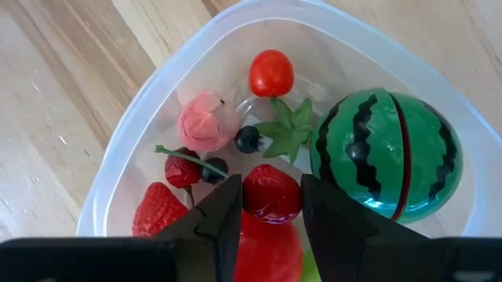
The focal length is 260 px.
1. If someone who confuses left with right were asked to point at the object on the left here, which would they point at, the striped melon or the small red tomato at pixel column 271, row 72?
the striped melon
2. If the striped melon slides left in the image, does the sideways gap between it and the small red tomato at pixel column 271, row 72 get smaller?
yes
